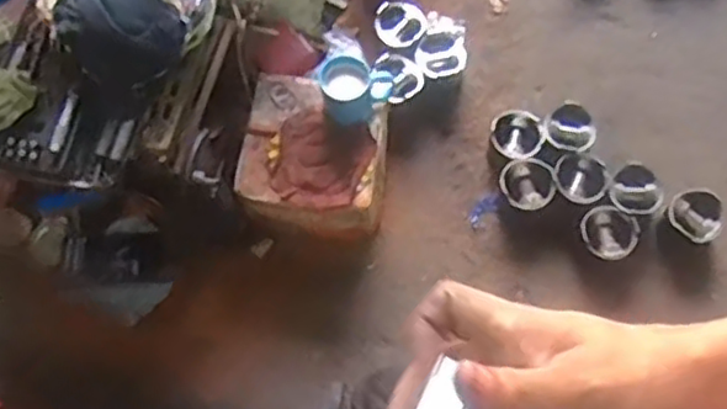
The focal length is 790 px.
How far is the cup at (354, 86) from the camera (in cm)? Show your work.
Edges: (316, 80), (392, 80)
Real size ≈ 12.3 cm
Size in pixels = 392 - 316 = 76 px
Distance = focal length × real size / size in pixels = 790 × 12.3 / 76 = 127.9 cm
